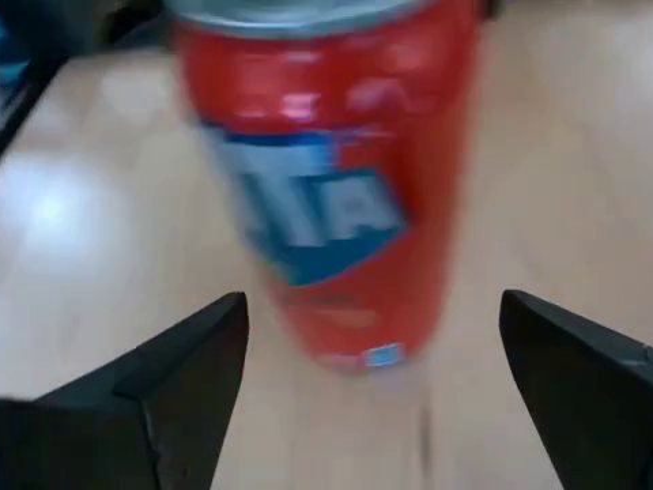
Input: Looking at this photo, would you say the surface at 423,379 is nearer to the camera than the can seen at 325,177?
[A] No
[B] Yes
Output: [A]
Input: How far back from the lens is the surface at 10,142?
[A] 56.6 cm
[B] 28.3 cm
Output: [B]
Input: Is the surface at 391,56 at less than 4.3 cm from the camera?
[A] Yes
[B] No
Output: [B]
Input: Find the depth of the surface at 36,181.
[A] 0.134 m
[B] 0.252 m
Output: [B]
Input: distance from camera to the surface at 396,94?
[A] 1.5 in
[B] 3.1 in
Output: [B]
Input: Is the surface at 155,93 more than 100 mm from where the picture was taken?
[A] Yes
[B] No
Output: [A]
